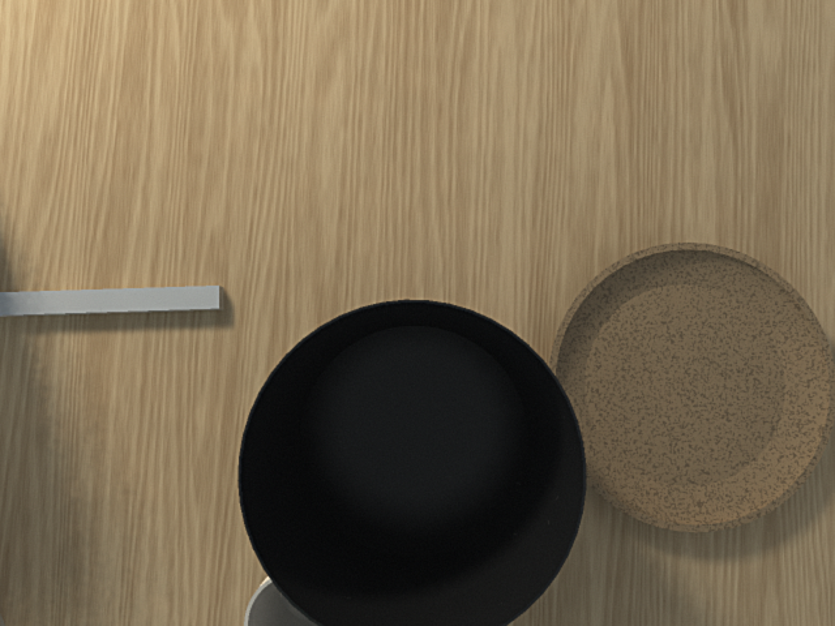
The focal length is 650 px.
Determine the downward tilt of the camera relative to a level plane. 86 degrees
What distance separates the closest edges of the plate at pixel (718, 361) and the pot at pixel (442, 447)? 12 millimeters
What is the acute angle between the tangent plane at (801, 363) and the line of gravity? 68 degrees
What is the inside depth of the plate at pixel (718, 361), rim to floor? 10 millimeters
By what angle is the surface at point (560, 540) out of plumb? 0 degrees
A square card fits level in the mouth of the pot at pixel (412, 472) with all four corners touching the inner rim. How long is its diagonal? 140 millimeters
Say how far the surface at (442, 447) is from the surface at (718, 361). 172 millimeters
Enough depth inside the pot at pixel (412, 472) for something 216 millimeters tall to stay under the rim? nope
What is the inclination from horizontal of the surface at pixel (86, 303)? 0 degrees
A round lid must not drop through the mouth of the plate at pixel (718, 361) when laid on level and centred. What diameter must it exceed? 158 millimeters
